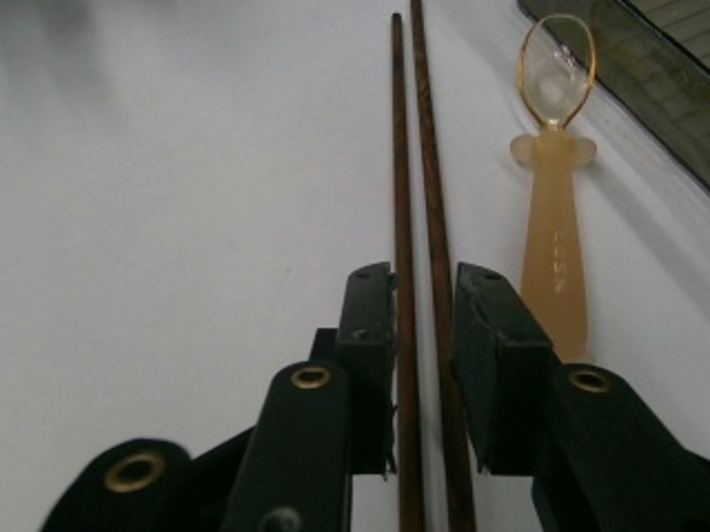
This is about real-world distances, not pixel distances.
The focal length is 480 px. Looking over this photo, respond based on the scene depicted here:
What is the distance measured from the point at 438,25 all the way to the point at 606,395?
18.5 centimetres

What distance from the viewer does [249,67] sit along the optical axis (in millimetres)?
203

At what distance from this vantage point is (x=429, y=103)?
181mm

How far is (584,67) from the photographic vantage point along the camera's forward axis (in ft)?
0.578

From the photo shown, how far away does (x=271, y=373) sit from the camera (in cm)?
14.1

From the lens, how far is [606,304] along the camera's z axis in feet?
0.459

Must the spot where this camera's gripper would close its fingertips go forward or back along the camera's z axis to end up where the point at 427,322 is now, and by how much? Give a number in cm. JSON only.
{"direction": "forward", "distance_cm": 2.8}

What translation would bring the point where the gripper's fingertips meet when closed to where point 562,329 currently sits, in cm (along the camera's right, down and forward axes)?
(4.0, 1.0, 1.0)

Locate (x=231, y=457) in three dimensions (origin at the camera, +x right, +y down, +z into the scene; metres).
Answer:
(-0.016, 0.025, 0.064)

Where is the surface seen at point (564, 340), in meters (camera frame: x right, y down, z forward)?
(0.054, 0.019, 0.122)

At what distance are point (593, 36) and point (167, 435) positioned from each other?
19.2 centimetres

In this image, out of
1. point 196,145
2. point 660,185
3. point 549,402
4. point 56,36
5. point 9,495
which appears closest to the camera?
point 549,402

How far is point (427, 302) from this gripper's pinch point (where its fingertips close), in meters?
0.034

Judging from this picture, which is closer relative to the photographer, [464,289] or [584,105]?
[464,289]

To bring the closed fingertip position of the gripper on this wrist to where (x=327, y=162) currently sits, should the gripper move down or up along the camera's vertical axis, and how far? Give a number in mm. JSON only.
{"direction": "up", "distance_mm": 44}

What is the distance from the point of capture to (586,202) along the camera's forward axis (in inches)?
6.15

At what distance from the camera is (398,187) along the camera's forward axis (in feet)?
0.546

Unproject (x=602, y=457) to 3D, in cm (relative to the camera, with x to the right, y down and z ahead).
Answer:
(2.8, 2.2, 5.3)

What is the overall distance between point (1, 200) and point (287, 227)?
11.1 cm

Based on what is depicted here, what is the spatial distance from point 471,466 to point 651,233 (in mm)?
94

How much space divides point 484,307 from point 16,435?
0.140m

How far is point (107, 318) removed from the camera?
0.509 ft

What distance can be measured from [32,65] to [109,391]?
0.163 metres

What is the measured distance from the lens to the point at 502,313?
7.6cm

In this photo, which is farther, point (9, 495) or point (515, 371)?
point (9, 495)

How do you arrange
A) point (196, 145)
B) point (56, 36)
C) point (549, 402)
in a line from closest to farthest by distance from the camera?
point (549, 402), point (196, 145), point (56, 36)

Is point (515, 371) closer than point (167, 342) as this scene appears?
Yes
